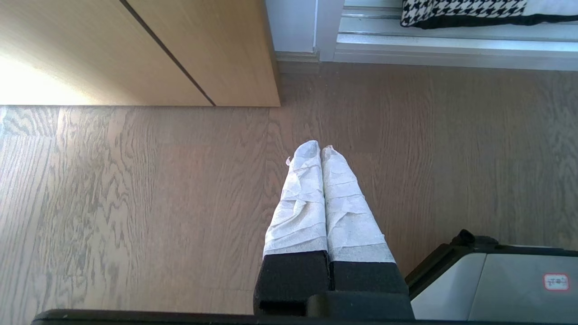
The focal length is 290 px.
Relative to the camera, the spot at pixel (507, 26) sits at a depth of 24 inches.
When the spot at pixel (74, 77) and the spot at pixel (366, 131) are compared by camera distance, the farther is the spot at pixel (366, 131).
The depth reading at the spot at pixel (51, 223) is 27 inches.
